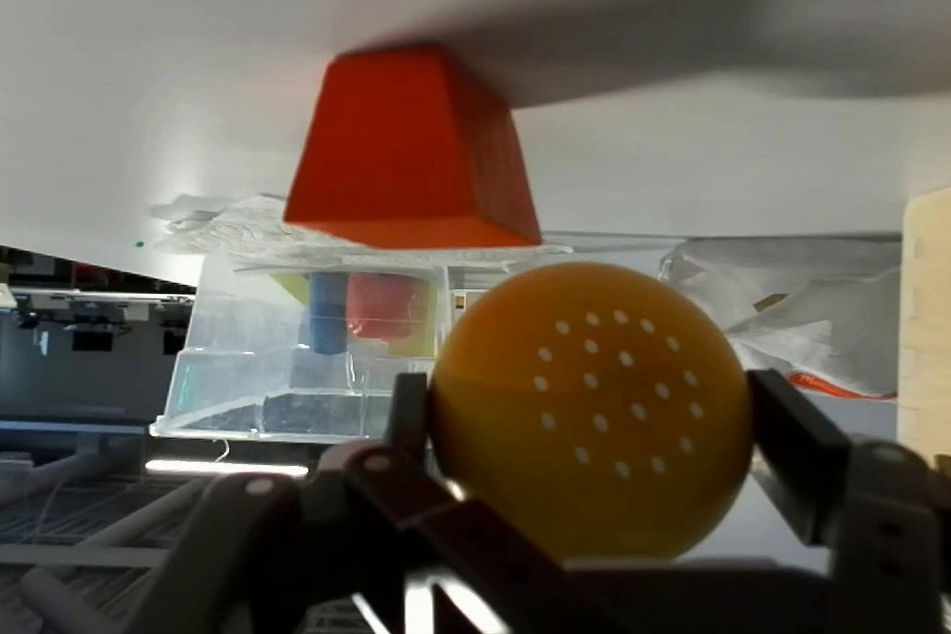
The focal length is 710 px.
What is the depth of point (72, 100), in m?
0.16
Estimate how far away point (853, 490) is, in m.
0.10
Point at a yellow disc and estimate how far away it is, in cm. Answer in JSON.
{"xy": [591, 431], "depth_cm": 13.2}
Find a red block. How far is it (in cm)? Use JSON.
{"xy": [411, 183], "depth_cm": 12.5}
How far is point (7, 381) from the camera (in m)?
6.37
